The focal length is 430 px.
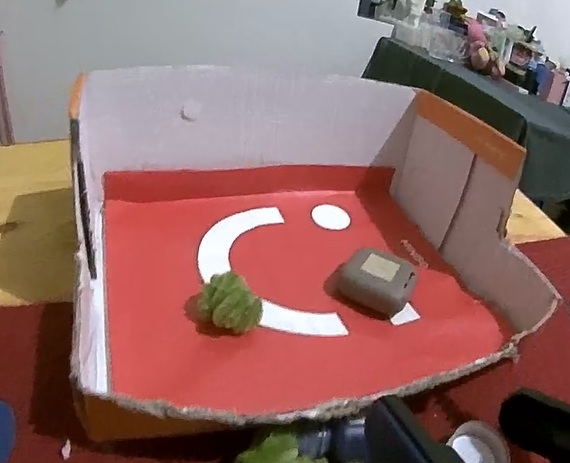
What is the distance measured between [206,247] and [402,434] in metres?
0.215

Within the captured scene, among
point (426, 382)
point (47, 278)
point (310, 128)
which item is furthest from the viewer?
point (310, 128)

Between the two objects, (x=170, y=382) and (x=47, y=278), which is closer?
(x=170, y=382)

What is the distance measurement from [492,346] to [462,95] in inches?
35.11

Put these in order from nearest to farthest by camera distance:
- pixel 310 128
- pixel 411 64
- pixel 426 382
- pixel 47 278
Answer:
pixel 426 382 → pixel 47 278 → pixel 310 128 → pixel 411 64

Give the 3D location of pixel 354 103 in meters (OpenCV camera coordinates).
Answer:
(0.061, -0.105, 0.338)

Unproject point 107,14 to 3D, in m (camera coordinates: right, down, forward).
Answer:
(-0.460, -0.631, 1.009)

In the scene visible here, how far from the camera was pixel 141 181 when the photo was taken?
30.6 centimetres

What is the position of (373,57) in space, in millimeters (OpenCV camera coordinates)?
(318, -582, 1327)

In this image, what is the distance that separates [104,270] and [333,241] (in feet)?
0.552

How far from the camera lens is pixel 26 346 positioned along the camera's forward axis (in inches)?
7.51

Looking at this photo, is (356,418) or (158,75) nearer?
(356,418)

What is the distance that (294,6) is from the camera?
3.833 feet

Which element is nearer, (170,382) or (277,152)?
(170,382)

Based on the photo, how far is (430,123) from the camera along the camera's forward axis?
34.2 cm

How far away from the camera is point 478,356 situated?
238 millimetres

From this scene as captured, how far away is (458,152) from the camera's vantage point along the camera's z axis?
1.032 ft

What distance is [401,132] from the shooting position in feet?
1.198

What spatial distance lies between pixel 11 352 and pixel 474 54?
54.26 inches

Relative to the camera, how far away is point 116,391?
0.177m

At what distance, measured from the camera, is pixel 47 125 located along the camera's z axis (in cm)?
112.9

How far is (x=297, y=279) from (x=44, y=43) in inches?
44.74

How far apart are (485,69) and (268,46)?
2.242 feet
